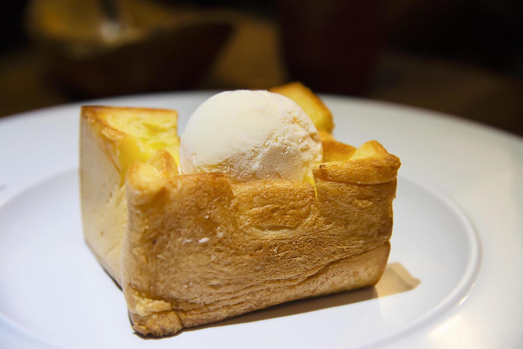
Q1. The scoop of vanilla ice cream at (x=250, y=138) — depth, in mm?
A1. 299 millimeters

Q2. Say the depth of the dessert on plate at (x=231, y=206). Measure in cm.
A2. 28.3 centimeters

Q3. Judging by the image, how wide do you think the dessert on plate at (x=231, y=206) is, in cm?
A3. 12.2 centimeters

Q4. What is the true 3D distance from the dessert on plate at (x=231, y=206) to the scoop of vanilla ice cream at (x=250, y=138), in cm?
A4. 3.2 centimeters

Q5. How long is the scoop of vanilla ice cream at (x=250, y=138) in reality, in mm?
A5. 56 millimeters

